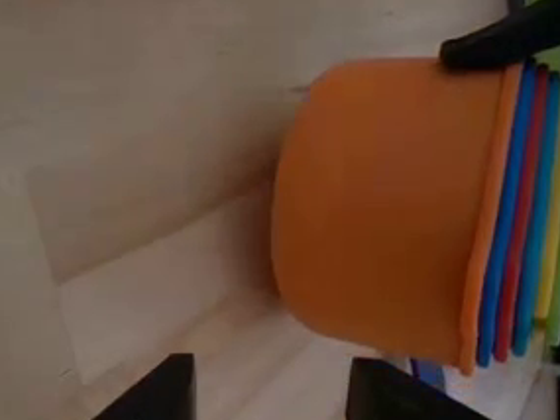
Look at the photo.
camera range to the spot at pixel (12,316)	11 centimetres
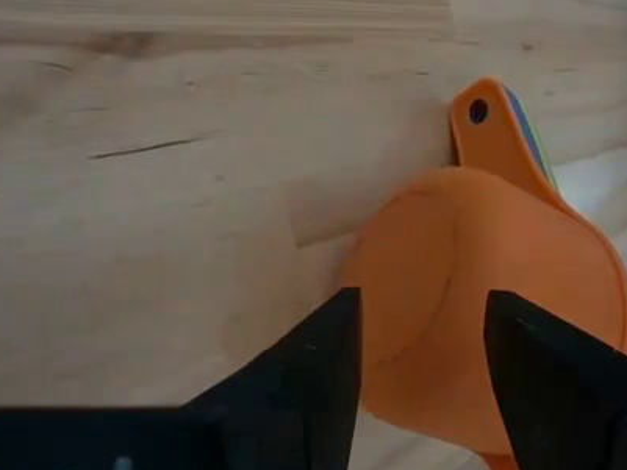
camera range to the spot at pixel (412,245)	13 centimetres
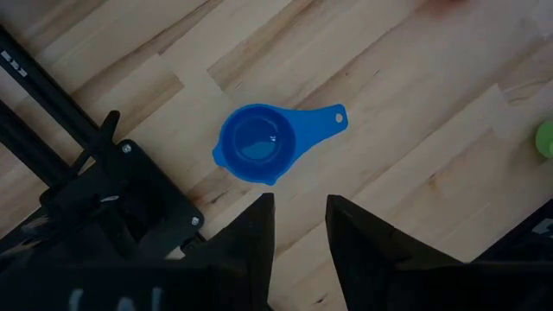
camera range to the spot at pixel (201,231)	34 centimetres
